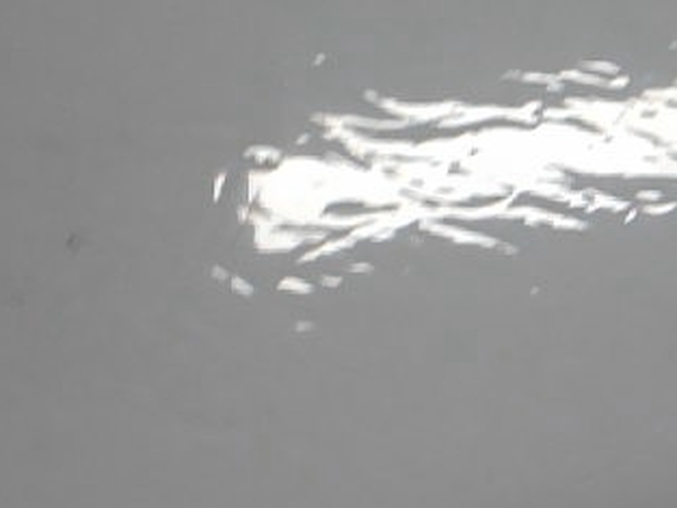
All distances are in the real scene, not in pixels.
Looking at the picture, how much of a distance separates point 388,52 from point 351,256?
0.178 feet

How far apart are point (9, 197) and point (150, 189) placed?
2.9cm

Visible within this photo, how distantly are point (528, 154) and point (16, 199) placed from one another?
0.116m

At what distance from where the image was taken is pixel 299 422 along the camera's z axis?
0.752 feet

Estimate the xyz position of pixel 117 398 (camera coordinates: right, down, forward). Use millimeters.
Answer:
(-45, 30, 229)

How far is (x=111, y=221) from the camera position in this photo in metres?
0.243

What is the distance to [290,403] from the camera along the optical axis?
0.231m

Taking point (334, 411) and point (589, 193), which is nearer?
point (334, 411)

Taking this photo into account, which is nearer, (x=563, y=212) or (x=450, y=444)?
(x=450, y=444)

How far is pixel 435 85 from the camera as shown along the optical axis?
0.858ft

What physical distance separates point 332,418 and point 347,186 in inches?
2.17

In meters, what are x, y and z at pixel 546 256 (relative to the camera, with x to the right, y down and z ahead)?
(0.049, 0.000, 0.247)

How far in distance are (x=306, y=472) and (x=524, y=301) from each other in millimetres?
63

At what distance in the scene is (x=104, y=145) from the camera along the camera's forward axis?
0.818 ft

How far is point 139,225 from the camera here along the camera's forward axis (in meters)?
0.244

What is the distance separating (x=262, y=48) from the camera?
261 millimetres

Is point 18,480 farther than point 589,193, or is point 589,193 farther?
point 589,193

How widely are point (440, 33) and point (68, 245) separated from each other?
10.2cm

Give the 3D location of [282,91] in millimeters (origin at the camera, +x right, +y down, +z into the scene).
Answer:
(-13, -38, 258)

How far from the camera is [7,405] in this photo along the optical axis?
0.228 metres

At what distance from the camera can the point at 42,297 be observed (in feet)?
0.775
